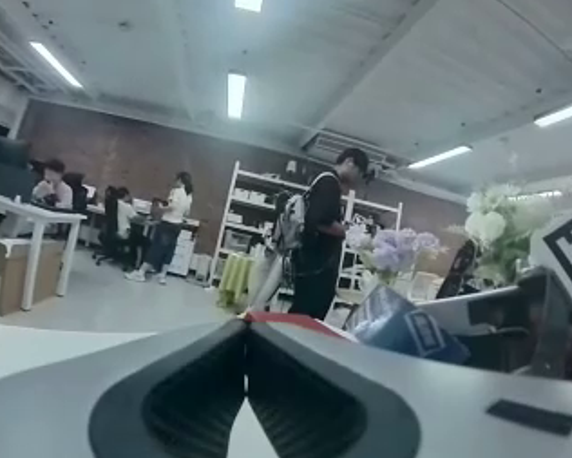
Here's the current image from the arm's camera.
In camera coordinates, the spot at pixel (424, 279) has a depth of 4.35 meters.
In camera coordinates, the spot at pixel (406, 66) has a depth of 2.47 meters.
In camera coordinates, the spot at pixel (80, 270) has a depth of 2.75 meters.
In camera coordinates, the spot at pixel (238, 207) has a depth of 4.43 meters.
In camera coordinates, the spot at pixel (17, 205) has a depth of 1.37 meters.
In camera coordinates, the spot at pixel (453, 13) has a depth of 1.66 meters.
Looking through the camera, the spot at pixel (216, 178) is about 4.40 meters away.
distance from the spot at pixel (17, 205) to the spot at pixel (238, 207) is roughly 3.26 meters
